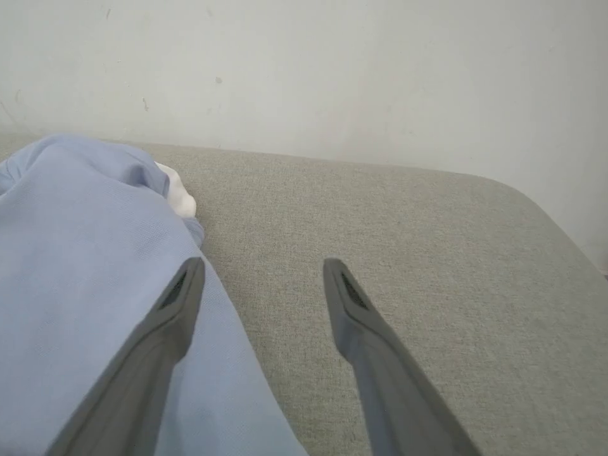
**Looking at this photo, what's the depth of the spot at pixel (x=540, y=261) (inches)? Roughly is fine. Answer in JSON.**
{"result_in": 13}

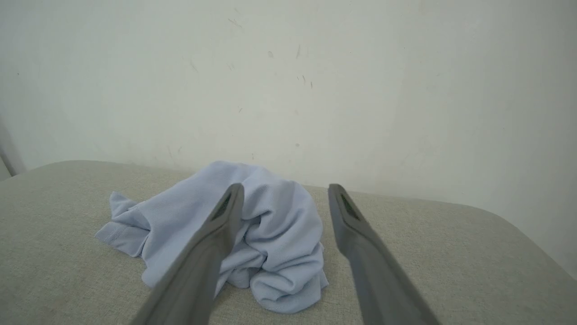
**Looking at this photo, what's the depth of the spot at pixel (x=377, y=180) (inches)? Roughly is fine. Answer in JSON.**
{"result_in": 23}

